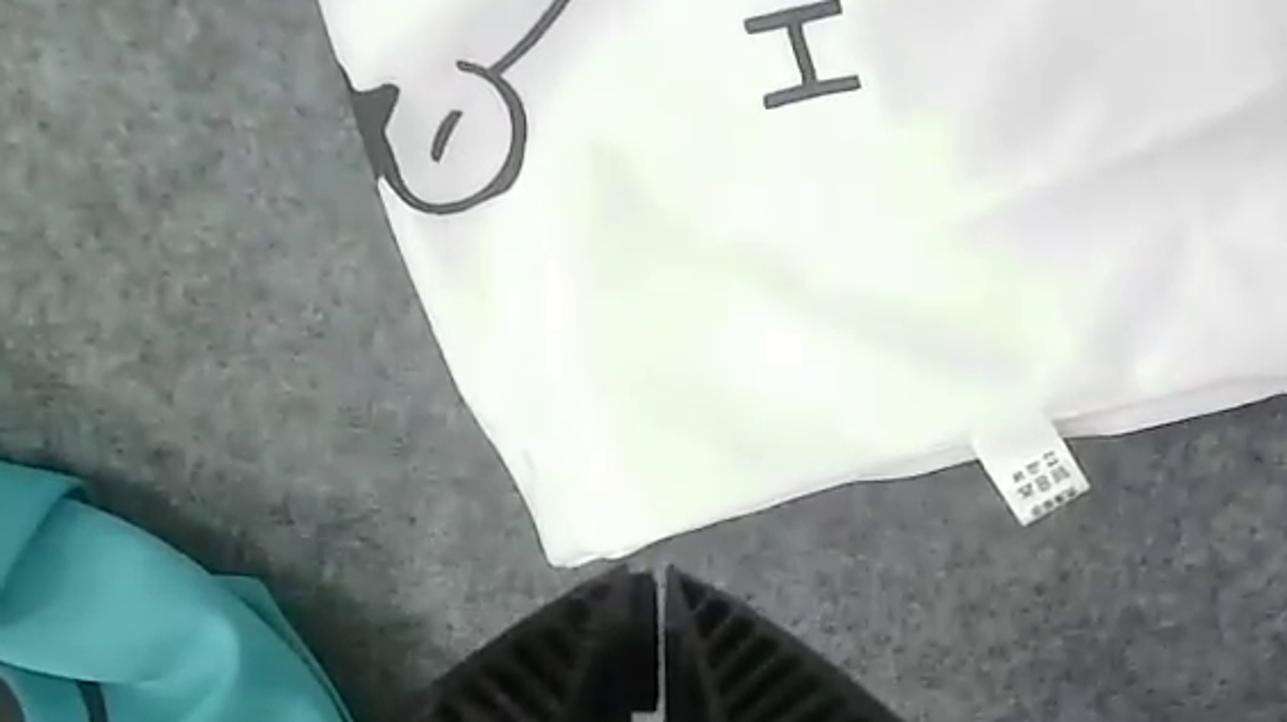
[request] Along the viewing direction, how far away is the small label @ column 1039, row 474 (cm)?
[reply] 18.2
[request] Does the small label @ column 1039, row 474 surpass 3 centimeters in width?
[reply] No.
